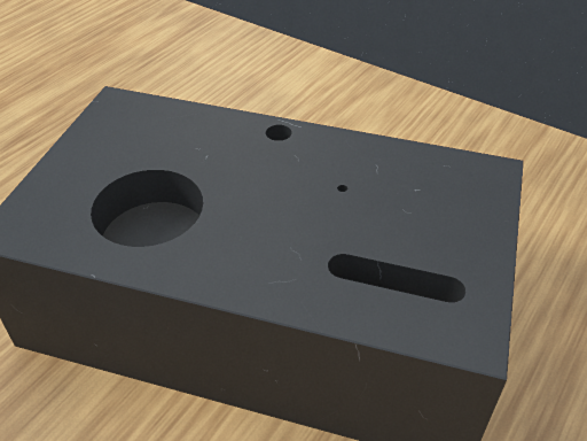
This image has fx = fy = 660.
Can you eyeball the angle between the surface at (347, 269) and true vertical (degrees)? 0
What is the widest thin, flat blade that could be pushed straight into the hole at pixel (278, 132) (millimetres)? 12
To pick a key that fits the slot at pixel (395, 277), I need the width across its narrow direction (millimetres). 12
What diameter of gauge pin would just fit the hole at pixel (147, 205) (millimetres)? 43
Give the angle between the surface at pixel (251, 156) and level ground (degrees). 0
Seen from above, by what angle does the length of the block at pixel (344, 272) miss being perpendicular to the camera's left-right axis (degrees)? 73
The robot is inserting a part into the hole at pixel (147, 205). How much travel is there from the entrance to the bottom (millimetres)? 19
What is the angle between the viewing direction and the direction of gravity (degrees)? 45
